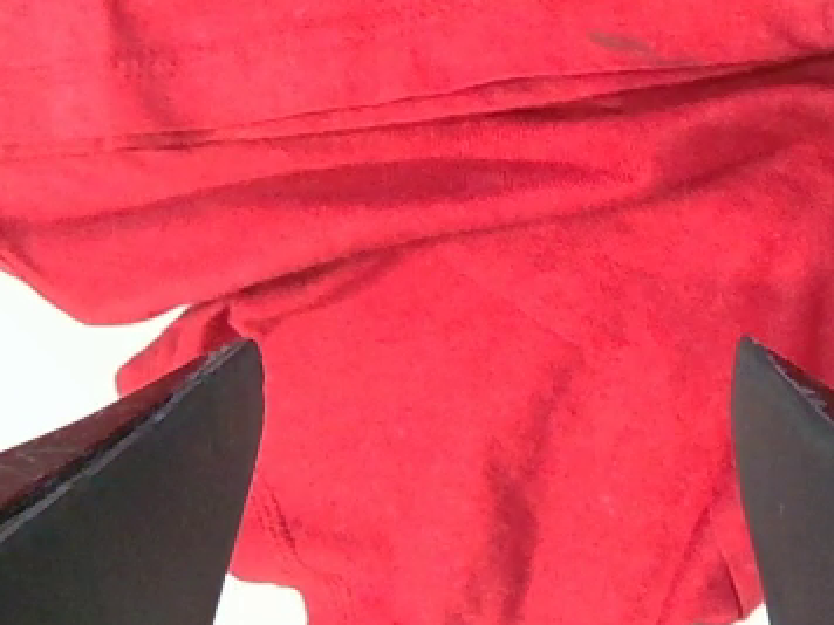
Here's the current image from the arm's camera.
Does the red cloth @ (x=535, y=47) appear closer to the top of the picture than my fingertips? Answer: yes
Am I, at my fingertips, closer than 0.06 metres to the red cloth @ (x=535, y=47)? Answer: no
